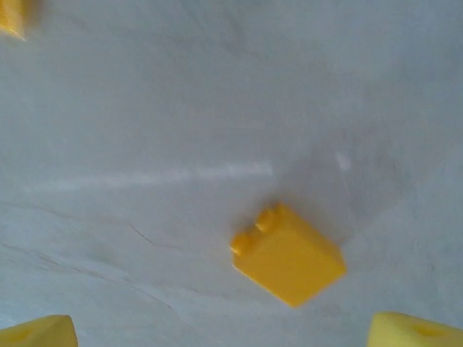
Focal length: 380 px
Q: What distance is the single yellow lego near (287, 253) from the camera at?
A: 15.7 centimetres.
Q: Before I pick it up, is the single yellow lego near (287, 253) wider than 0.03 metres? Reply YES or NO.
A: YES.
